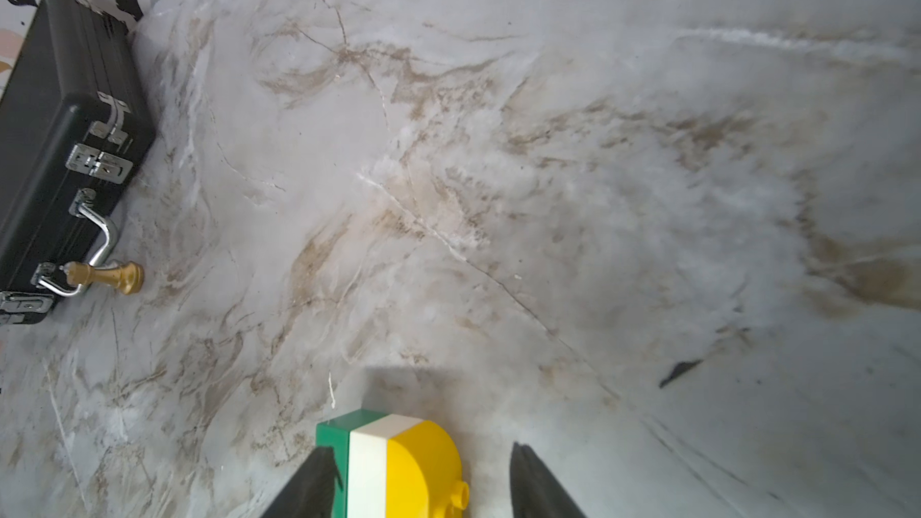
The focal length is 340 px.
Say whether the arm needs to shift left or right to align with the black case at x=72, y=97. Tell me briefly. I'm going with left.
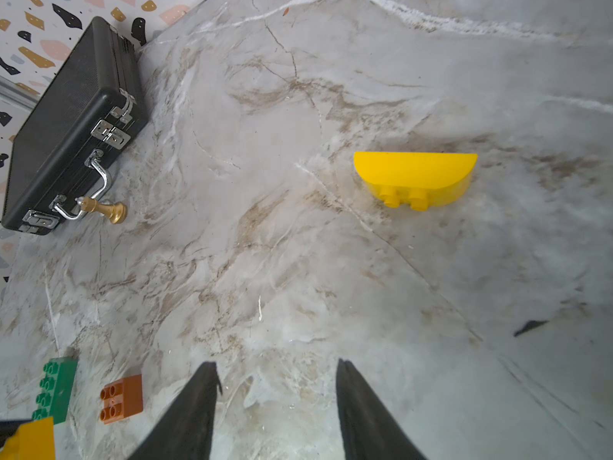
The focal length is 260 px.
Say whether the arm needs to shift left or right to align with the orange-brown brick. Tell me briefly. I'm going with left.
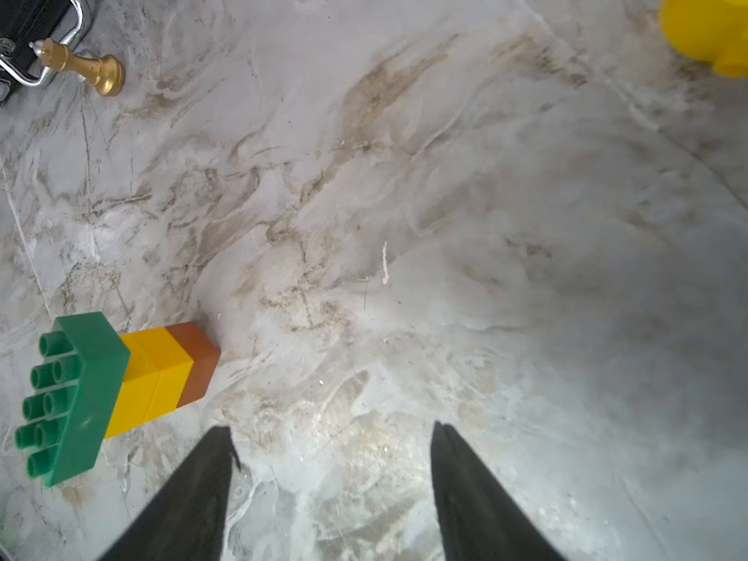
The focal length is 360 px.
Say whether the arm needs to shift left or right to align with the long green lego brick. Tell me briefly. I'm going with left.
